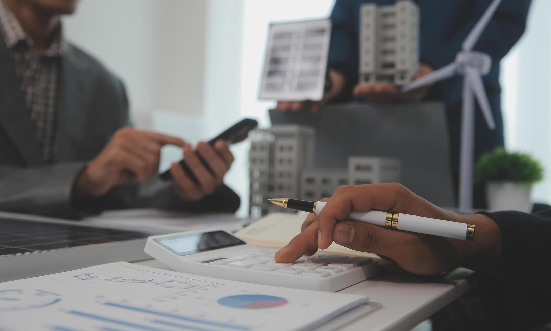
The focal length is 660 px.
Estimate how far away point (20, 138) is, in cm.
95.9
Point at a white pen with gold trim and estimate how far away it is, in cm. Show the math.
Position in the image: (390, 219)
Endpoints: (269, 199), (473, 234)
Size in pixels = sqrt((473 - 269)**2 + (234 - 199)**2) = 207 px
Physical size ~ 14.7 cm
Depth = focal length * physical size / size in pixels = 660 * 14.7 / 207 = 46.9 cm
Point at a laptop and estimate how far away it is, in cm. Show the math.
Position in the image: (385, 140)
Endpoints: (269, 110), (449, 160)
Size in pixels = sqrt((449 - 269)**2 + (160 - 110)**2) = 187 px
Physical size ~ 25.6 cm
Depth = focal length * physical size / size in pixels = 660 * 25.6 / 187 = 90.4 cm
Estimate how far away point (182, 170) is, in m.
0.828
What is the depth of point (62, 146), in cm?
100.7
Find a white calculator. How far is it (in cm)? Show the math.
Position in the image: (255, 261)
Endpoints: (146, 247), (374, 275)
Size in pixels = sqrt((374 - 146)**2 + (275 - 247)**2) = 230 px
Physical size ~ 16.9 cm
Depth = focal length * physical size / size in pixels = 660 * 16.9 / 230 = 48.5 cm
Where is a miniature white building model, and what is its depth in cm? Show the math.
Position in the image: (298, 170)
Endpoints: (250, 167), (399, 171)
Size in pixels = sqrt((399 - 250)**2 + (171 - 167)**2) = 149 px
Physical size ~ 19.6 cm
Depth = focal length * physical size / size in pixels = 660 * 19.6 / 149 = 86.8 cm
